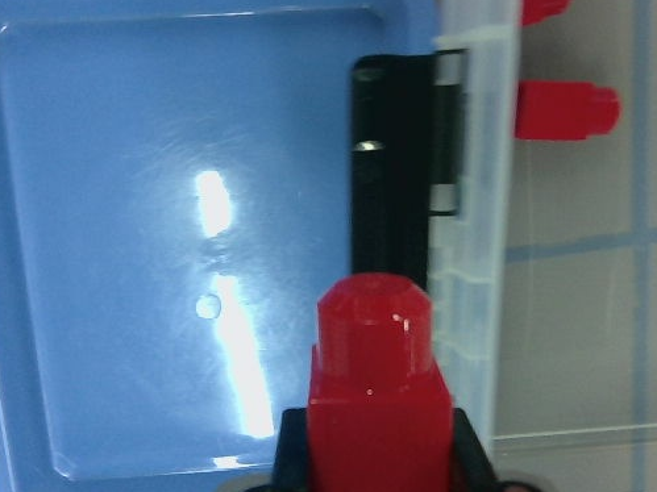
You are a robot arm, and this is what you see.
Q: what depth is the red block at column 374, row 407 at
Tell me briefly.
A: Roughly 12.9 centimetres from the viewpoint.
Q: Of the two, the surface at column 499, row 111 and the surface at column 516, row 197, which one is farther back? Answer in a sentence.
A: The surface at column 516, row 197 is farther.
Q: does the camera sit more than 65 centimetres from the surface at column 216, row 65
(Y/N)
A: N
